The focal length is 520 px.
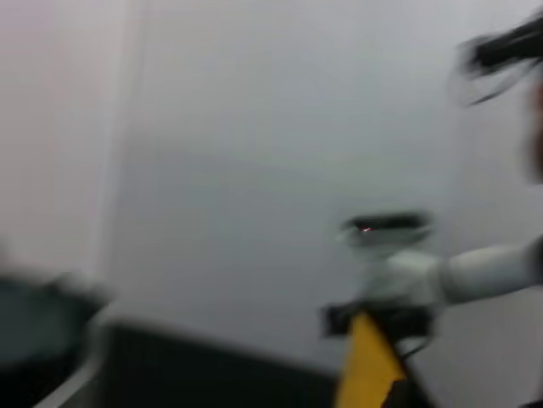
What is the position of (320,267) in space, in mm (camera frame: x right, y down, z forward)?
(98, 110, 934)

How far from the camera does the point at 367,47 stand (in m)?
0.931

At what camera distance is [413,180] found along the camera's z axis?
3.066 ft

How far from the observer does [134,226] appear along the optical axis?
93.5 cm

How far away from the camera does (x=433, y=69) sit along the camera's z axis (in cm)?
93.5

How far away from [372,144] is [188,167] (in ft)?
1.096

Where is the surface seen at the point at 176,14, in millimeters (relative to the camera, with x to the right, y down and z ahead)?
(-159, -343, 928)

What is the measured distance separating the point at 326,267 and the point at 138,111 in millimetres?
437

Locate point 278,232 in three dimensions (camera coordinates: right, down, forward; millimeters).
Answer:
(23, 47, 931)

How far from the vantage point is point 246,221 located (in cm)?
93.2

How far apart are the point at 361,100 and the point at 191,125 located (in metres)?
0.308

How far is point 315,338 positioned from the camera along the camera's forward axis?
3.072ft

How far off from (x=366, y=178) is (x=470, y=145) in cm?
19.8

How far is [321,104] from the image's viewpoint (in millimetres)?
930

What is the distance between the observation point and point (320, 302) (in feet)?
3.071

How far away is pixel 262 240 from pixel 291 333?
0.580ft

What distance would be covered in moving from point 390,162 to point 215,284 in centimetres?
38.5

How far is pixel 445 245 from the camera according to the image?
946mm
